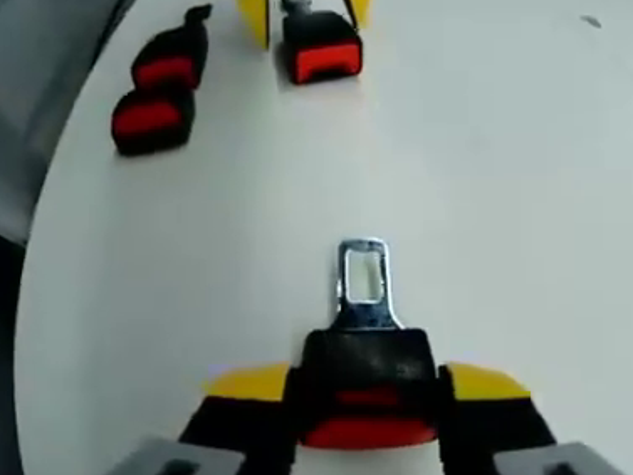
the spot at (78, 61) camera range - 27.1 centimeters
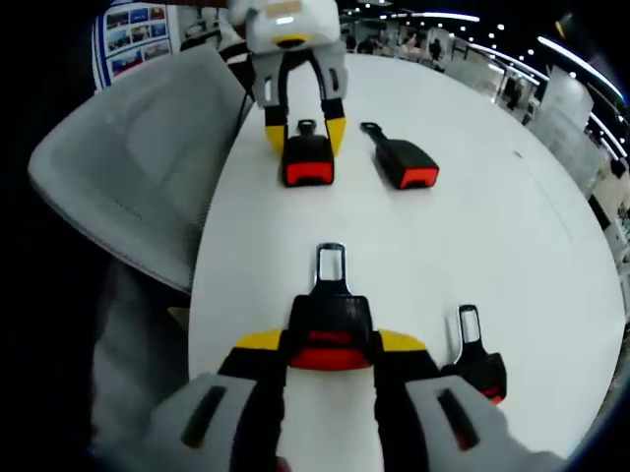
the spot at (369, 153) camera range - 23.8 centimeters
